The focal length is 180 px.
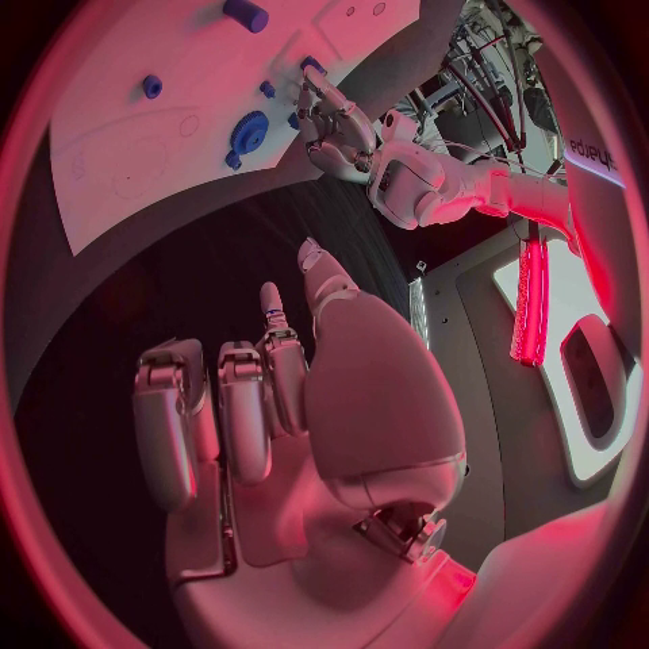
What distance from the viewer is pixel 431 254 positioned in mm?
2458

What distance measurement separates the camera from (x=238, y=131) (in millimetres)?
181

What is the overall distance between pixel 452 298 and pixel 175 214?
2540mm

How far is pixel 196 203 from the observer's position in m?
0.260

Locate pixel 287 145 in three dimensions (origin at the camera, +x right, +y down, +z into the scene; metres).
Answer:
(-0.067, -0.303, 0.314)

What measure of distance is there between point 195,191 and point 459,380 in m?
1.894

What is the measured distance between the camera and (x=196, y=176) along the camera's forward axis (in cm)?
19.8

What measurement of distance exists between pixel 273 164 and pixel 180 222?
0.728 feet

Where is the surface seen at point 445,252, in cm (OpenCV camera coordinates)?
(194.7, -88.4, 234.2)

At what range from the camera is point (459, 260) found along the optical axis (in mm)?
2201

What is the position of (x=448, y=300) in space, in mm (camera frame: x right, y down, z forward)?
(1609, -229, 1941)

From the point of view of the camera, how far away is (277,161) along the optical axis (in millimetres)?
344

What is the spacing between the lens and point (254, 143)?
0.212 meters

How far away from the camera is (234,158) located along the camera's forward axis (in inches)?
8.57

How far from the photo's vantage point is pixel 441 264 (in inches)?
96.87
